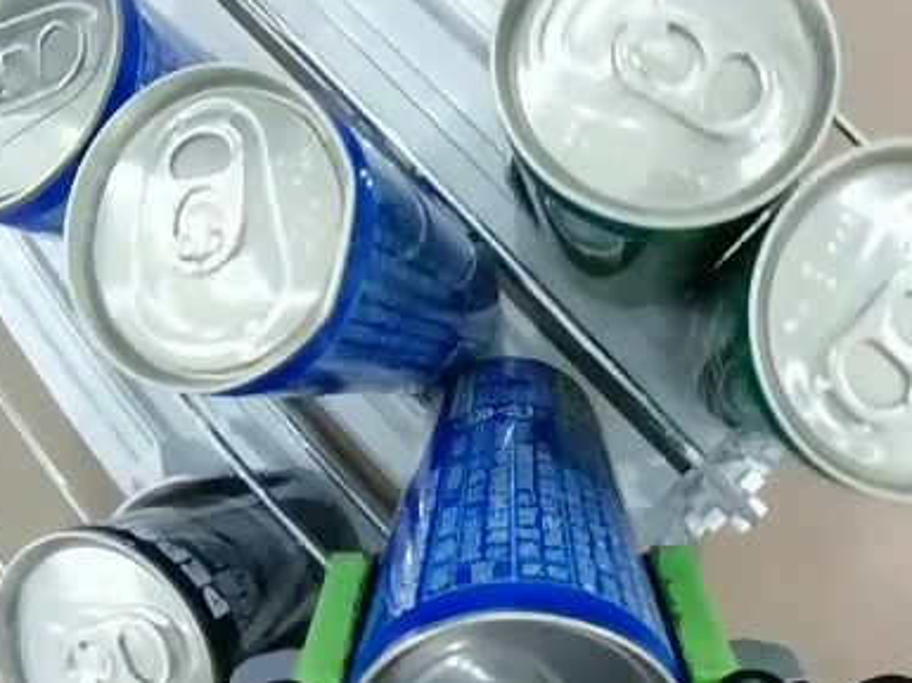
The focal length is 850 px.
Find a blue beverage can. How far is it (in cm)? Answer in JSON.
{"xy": [254, 252], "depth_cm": 11.8}
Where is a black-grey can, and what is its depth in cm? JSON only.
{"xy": [152, 601], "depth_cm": 14.0}
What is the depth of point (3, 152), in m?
0.126
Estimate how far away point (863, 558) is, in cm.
24.7
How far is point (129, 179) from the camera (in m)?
0.120
